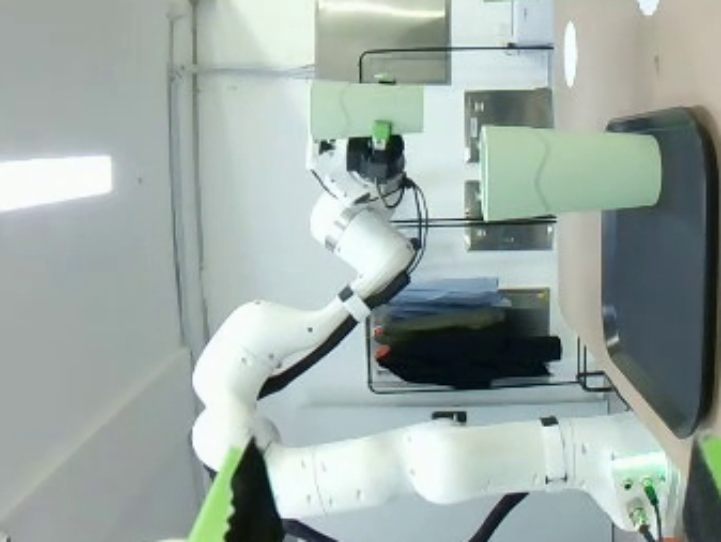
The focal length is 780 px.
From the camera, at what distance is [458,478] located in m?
1.055

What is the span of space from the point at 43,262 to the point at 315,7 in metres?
2.231

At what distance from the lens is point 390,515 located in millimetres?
4644

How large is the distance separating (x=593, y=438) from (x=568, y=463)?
54 mm

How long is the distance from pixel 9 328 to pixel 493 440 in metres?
2.166

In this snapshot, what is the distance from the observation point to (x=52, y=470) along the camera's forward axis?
9.555 ft

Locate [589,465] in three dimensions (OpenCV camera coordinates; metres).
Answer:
(0.326, 0.286, 1.069)

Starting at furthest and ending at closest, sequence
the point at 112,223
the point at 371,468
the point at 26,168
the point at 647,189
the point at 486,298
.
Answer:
the point at 486,298, the point at 112,223, the point at 26,168, the point at 371,468, the point at 647,189

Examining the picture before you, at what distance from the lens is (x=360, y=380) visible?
4.591 meters

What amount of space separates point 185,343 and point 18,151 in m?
2.108

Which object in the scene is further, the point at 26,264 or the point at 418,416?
the point at 418,416

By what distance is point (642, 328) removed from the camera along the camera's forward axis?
28.04 inches

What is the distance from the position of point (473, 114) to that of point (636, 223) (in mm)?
3635

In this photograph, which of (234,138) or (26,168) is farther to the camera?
(234,138)

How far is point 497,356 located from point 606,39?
3667mm

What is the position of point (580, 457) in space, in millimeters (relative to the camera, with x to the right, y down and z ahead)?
(314, 273, 1072)

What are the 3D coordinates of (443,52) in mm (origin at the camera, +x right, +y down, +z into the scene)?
(451, -1222, 4213)

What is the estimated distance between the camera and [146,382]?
396.1cm

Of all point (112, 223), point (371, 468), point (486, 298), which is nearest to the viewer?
point (371, 468)

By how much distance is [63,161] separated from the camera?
3056 mm

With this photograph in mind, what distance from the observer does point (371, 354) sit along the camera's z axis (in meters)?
4.538

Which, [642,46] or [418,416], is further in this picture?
[418,416]

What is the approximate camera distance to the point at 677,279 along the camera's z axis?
59.8 cm
